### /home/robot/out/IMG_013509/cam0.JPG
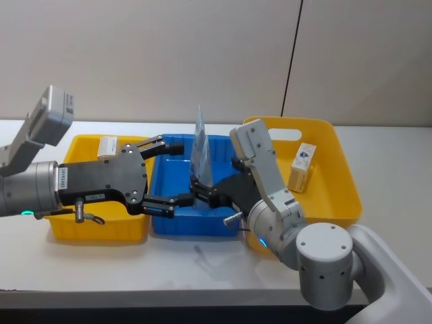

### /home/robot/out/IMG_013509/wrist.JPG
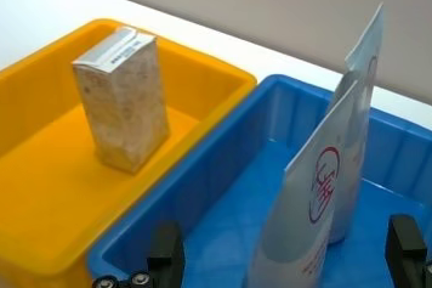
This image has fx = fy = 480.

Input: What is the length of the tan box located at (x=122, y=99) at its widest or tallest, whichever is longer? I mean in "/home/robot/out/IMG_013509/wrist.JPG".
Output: Around 10.9 centimetres
